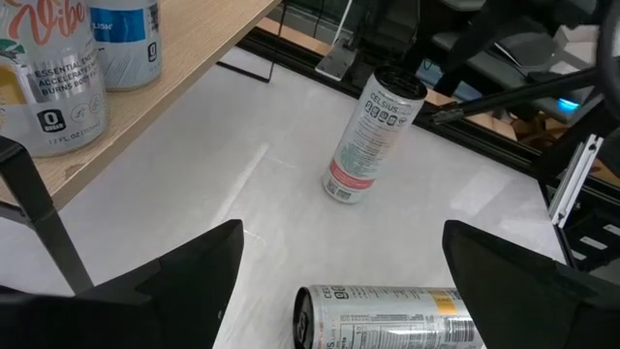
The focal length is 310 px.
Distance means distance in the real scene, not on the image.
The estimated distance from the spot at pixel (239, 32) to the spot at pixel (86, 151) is 18cm.
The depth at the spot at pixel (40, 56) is 11cm.
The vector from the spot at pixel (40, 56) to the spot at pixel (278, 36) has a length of 55cm.
